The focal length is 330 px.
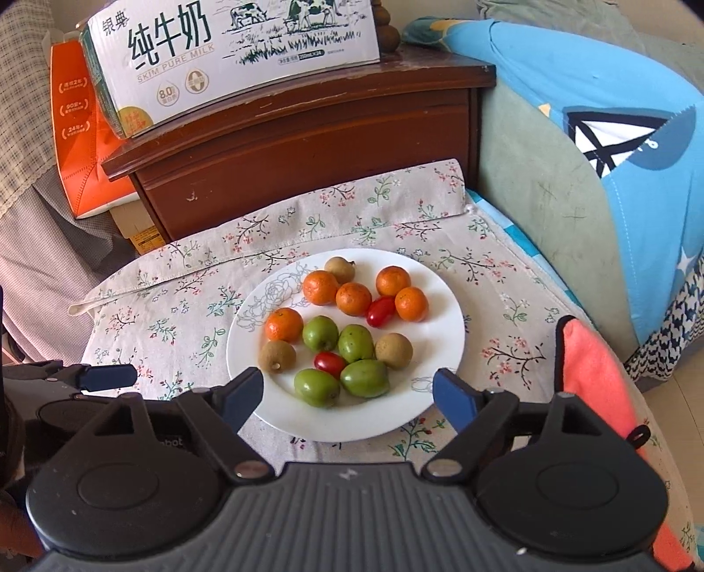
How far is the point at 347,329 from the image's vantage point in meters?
0.256

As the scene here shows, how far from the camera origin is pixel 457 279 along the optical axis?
1.032 ft

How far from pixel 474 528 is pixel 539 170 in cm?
35.3

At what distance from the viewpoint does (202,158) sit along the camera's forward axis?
33.6 centimetres

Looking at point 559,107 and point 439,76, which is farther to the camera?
point 439,76

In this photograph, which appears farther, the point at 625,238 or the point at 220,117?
the point at 220,117

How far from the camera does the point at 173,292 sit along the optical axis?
37.2 centimetres

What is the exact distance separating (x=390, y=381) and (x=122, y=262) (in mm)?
591

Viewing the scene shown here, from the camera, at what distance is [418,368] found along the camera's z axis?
0.798 feet

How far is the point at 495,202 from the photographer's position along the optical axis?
40.5cm

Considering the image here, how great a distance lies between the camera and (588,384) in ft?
0.631

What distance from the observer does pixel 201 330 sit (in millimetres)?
314

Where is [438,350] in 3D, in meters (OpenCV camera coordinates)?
(0.071, 0.042, 0.250)

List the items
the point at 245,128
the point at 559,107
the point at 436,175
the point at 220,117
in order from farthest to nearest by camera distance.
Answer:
the point at 436,175
the point at 245,128
the point at 220,117
the point at 559,107

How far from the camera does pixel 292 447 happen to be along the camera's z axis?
220mm

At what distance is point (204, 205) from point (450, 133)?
33.0cm

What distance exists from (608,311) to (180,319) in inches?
17.17

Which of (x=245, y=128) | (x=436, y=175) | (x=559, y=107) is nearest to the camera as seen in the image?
(x=559, y=107)

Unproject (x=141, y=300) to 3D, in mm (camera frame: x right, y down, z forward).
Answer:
(-270, 6, 369)

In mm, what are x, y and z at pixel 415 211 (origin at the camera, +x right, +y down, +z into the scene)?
(82, -104, 388)

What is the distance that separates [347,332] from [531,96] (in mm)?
298

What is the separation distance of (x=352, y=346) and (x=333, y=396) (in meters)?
0.042
